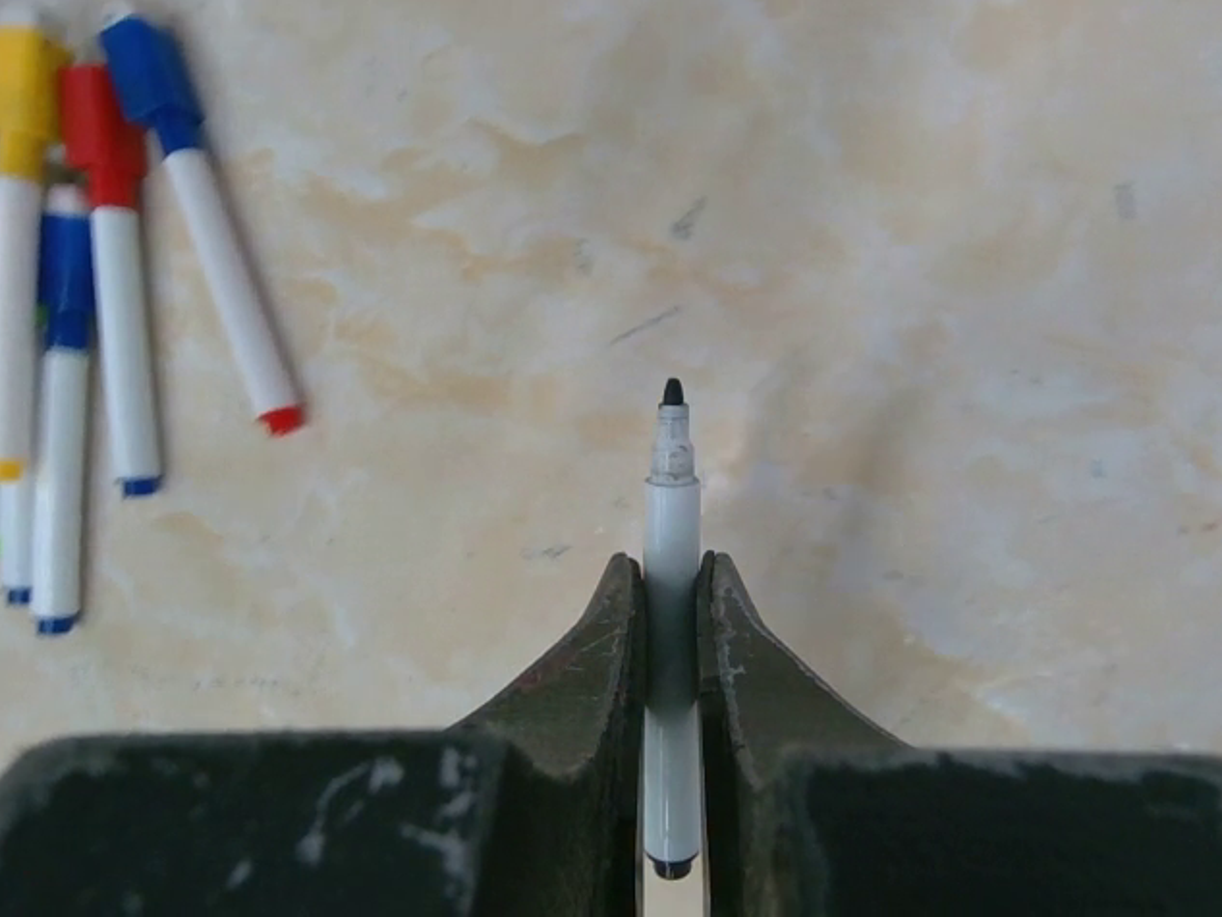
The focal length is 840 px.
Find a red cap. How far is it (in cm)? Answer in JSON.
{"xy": [103, 139], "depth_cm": 19.8}
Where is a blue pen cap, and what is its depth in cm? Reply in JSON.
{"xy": [141, 53], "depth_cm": 19.5}
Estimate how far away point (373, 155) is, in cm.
19.9
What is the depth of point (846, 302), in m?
0.180
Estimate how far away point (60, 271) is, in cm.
20.1
